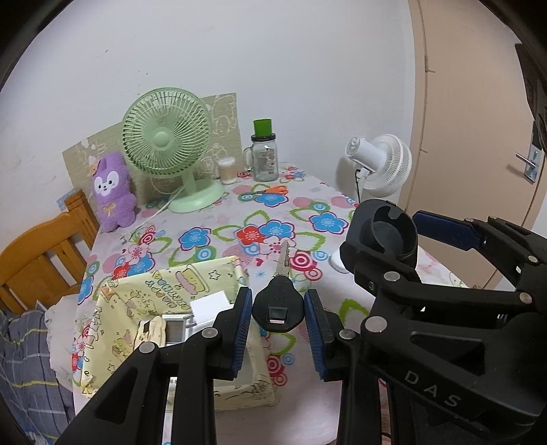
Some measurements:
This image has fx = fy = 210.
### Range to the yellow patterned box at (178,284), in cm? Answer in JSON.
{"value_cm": 23.8}

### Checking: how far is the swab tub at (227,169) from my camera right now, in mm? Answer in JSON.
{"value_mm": 613}

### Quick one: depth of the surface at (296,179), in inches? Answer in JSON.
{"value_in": 24.8}

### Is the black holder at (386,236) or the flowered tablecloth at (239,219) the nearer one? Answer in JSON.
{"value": "black holder"}

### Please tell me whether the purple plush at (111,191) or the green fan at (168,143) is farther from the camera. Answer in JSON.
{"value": "purple plush"}

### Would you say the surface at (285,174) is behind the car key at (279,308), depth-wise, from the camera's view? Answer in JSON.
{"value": true}

